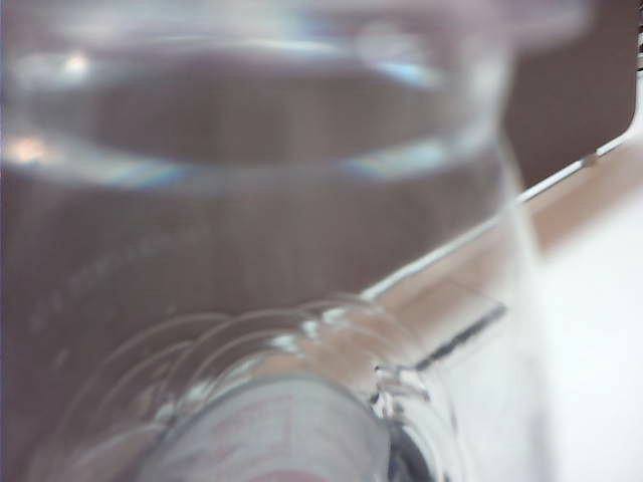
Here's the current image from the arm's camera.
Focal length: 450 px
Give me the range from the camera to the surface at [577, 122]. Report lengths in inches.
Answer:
24
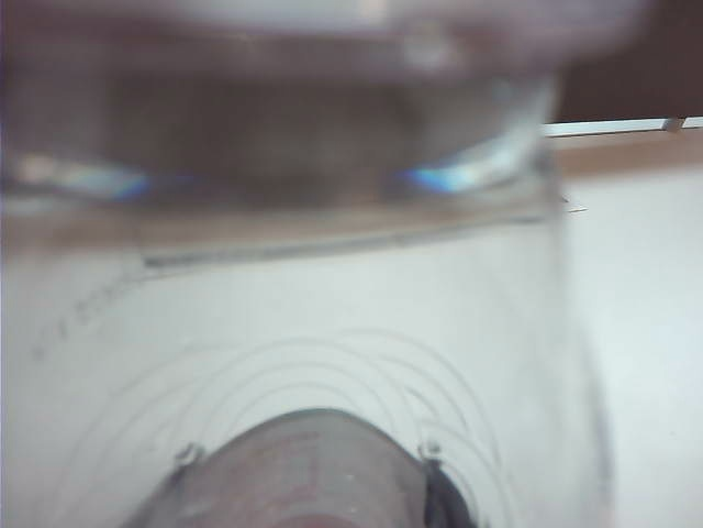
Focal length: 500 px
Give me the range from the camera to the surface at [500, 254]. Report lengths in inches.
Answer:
15
